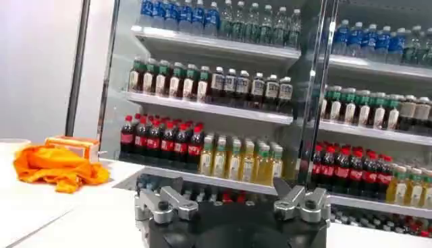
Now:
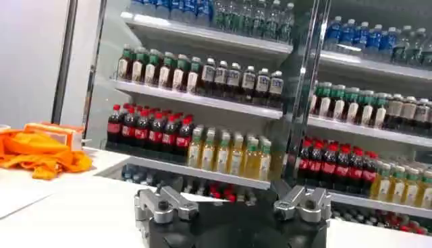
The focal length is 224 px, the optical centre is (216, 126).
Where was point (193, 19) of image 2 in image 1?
[201, 29]
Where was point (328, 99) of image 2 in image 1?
[338, 102]
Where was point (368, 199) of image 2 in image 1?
[385, 203]
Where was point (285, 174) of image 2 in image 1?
[299, 180]
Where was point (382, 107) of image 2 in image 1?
[394, 109]
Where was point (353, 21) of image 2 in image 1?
[360, 24]
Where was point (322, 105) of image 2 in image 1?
[333, 109]
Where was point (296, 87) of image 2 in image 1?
[306, 92]
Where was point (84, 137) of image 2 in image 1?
[99, 149]
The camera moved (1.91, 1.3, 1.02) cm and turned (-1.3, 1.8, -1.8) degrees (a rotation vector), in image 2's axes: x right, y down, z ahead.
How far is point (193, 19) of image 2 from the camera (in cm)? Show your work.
In image 1: (201, 29)
Lens distortion: small
Without the rotation = (201, 29) rotated by (1.3, -1.8, 1.8) degrees = (197, 22)
Disparity in x = 197 − 193 = 4 px, too small to triangulate
Estimated depth ≈ 120.6 cm
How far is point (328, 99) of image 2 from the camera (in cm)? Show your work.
In image 1: (338, 102)
Lens distortion: small
Without the rotation = (338, 102) rotated by (1.3, -1.8, 1.8) degrees = (330, 101)
Disparity in x = 330 − 328 = 2 px, too small to triangulate
Estimated depth ≈ 114.6 cm
